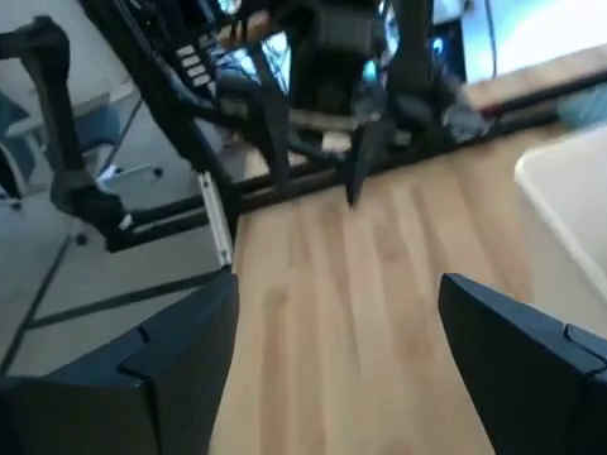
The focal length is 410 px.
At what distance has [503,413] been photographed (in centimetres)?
7.9

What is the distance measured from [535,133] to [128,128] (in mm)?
3345

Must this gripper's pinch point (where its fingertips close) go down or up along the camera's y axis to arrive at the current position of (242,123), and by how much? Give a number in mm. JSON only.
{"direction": "up", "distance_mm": 102}

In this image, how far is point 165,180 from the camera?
2.598 m

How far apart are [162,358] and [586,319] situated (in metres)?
0.308

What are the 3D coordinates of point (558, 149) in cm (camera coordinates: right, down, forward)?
(18.9, -5.8, 30.1)

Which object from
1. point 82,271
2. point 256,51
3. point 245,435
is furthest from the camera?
point 82,271

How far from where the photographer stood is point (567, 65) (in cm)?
68.0

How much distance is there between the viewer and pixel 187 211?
0.778 m

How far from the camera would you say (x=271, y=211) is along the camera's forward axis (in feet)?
2.354

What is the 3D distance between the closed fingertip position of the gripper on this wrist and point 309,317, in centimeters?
44.6

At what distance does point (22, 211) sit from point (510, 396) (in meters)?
3.758

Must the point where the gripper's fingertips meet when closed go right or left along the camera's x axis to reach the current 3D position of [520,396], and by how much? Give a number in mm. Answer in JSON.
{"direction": "right", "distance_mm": 27}

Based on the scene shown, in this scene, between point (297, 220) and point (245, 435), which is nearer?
point (245, 435)

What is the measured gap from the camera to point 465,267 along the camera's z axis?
1.667ft

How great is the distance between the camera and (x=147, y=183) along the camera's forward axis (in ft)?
8.671

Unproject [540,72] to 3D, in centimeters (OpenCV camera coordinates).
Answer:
(40.1, -26.2, 68.7)

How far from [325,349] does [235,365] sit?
0.401ft

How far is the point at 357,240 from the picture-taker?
0.601 metres

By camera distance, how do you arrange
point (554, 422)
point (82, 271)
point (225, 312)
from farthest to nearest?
point (82, 271), point (225, 312), point (554, 422)

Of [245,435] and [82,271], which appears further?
[82,271]

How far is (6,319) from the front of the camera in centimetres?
228.3

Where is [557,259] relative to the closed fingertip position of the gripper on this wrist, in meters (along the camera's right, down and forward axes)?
(0.168, 0.004, 0.179)

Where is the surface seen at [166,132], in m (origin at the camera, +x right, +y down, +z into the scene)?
(-0.207, -0.144, 0.628)

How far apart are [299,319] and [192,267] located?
159.2 centimetres

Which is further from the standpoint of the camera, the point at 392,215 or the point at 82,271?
the point at 82,271

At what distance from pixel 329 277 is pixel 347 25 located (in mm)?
354
